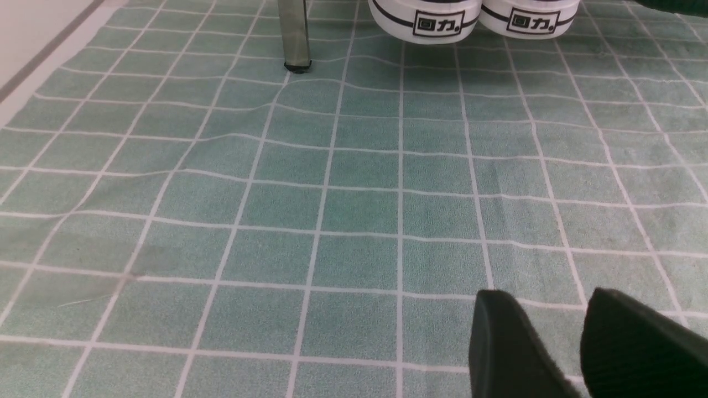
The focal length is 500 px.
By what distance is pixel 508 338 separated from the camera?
92 millimetres

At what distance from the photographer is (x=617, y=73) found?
0.419m

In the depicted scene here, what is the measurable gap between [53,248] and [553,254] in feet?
0.874

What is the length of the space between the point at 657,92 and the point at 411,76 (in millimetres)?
197

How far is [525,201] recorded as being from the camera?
305 mm

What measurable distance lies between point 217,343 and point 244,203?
0.091 metres

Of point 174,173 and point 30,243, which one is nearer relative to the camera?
point 30,243

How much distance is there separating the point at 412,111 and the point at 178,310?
0.214 m

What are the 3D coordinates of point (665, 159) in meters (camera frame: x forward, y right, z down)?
(0.340, 0.209, -0.031)

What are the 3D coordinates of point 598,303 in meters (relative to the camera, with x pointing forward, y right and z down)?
(0.111, 0.054, 0.022)

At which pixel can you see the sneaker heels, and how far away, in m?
(423, 21), 0.317 m

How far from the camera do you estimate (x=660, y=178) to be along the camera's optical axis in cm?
32.7

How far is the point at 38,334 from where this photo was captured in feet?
0.740

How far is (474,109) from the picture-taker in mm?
372

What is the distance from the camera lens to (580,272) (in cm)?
26.8

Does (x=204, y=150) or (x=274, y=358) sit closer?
(x=274, y=358)

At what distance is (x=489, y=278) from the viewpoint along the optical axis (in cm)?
26.2

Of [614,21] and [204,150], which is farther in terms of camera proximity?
[614,21]
